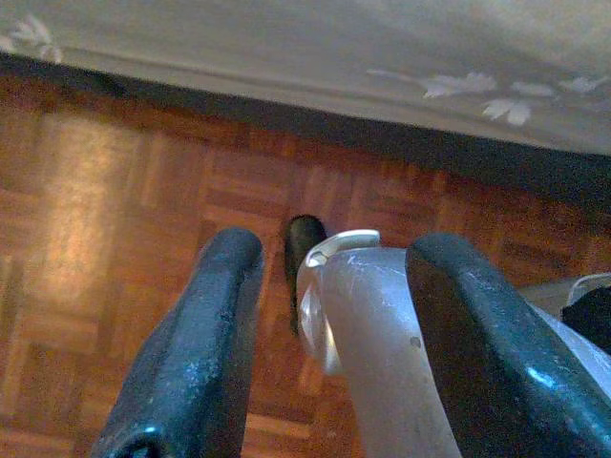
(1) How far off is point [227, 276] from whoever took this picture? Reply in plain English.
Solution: It's roughly 7.3 centimetres from the lens.
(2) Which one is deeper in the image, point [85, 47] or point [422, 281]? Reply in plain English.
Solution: Looks like point [85, 47].
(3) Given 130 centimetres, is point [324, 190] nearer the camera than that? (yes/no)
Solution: Yes.
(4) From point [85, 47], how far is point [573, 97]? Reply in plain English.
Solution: Best guess: 41.6 centimetres.
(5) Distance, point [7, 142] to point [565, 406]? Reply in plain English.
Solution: Close to 81.2 centimetres.
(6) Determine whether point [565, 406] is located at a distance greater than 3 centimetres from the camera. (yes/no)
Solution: Yes.
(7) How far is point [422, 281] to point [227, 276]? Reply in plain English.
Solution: About 4.8 centimetres apart.
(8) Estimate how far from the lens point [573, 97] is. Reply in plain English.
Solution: 29.1 centimetres, roughly.
